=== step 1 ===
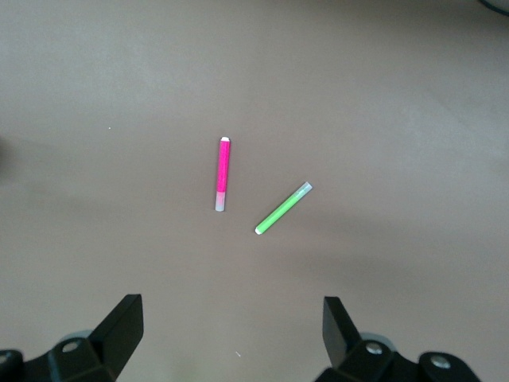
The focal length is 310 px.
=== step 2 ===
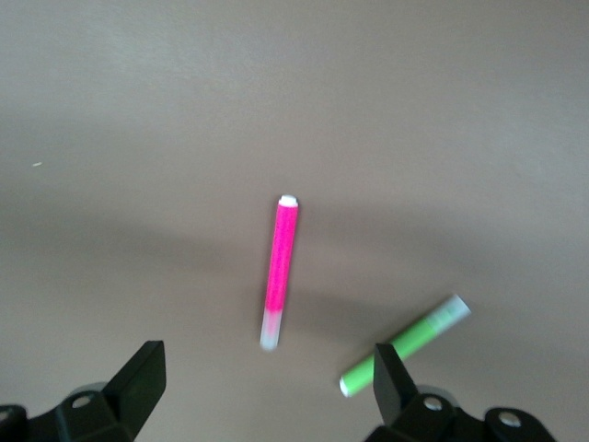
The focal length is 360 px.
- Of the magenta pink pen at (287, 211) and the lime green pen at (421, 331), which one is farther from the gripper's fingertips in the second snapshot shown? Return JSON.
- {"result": "lime green pen"}
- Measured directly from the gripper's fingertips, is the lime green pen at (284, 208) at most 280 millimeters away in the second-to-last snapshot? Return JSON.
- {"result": false}
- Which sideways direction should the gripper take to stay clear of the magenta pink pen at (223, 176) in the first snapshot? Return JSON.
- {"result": "right"}
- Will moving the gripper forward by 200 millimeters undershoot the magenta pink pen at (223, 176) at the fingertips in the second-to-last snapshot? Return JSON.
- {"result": true}
